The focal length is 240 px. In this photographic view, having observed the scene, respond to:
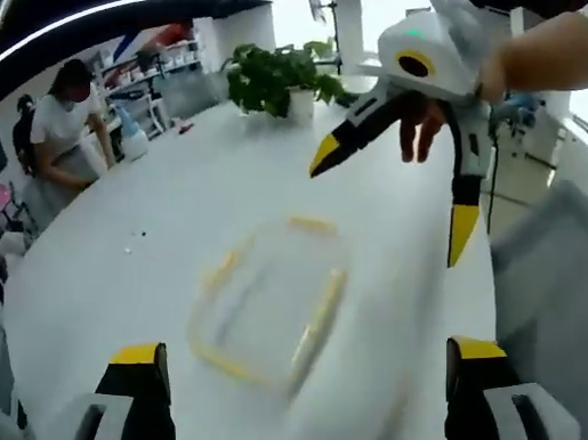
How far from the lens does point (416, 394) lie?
0.171 metres

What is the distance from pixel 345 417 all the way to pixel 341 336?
0.092 m

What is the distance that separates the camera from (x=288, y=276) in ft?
1.018

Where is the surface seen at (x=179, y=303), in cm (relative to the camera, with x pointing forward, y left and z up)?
(29.2, 15.9, -11.3)

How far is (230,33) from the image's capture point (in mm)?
4497

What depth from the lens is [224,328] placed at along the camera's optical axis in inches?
10.23

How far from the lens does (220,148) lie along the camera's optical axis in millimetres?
678

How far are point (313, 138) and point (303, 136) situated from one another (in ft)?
0.126

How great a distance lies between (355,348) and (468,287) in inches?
6.92

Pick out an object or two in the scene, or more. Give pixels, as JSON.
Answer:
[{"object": "clear container", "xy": [268, 307]}]

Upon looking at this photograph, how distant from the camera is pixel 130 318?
27.5 centimetres

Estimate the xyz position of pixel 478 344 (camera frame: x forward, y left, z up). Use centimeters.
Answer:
(7.2, -8.0, -5.4)

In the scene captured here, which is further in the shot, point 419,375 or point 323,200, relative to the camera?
point 323,200

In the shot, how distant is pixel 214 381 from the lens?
210 mm

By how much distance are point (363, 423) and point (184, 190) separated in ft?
1.786

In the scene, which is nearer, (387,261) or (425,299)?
(425,299)

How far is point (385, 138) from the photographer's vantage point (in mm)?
615

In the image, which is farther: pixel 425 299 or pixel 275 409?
pixel 425 299
